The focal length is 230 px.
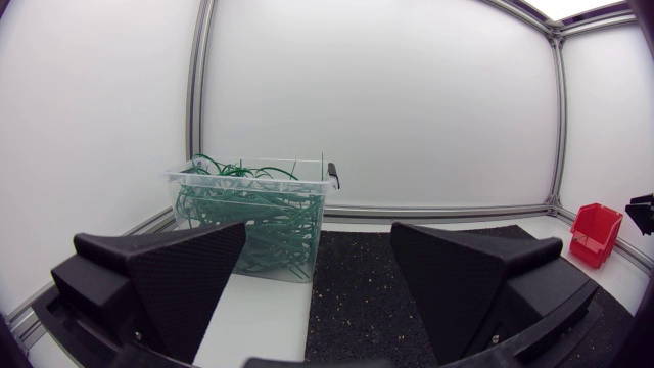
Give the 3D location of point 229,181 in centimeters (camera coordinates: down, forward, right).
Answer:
(2.0, 29.4, -11.8)

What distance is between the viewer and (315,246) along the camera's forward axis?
1.068 ft

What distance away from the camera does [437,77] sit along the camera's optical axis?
1.874 feet

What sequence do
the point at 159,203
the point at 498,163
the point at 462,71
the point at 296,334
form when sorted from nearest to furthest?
the point at 296,334 → the point at 159,203 → the point at 462,71 → the point at 498,163

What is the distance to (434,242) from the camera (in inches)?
2.92

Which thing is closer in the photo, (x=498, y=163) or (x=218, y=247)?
(x=218, y=247)

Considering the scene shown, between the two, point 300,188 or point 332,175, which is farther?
point 332,175

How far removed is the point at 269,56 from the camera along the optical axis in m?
0.586

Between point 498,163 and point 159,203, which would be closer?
point 159,203

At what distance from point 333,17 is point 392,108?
1.016 feet

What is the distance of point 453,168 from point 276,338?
637mm

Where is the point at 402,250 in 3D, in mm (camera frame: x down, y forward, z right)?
(40, 99, 40)

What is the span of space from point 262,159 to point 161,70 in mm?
347

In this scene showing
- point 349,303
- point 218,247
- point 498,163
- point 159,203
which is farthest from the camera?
point 498,163

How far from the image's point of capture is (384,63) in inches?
22.64

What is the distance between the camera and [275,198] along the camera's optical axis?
30.5 cm

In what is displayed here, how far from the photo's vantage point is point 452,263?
63 millimetres

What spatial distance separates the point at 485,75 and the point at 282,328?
2.723 ft

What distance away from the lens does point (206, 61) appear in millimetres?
587

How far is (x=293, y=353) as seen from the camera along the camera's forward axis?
198 millimetres

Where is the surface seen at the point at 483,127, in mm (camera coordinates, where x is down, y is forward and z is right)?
(-124, 586, 524)

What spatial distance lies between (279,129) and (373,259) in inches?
16.10

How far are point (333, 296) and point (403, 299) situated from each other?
0.339ft
